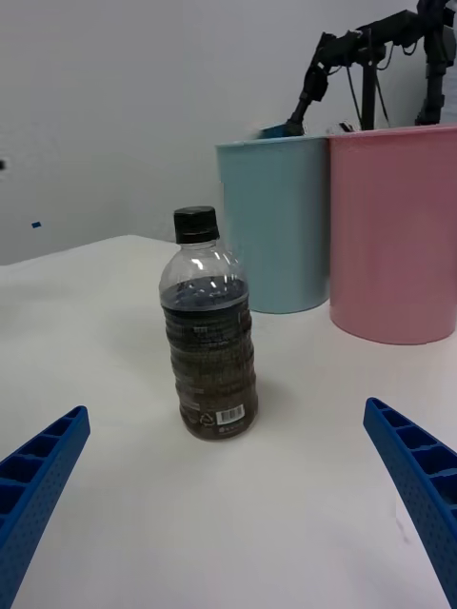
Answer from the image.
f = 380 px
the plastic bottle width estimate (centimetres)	6.4
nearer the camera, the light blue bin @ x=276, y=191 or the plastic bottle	plastic bottle
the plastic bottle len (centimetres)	18.2
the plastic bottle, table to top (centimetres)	18.0
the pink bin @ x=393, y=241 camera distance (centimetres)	37.5
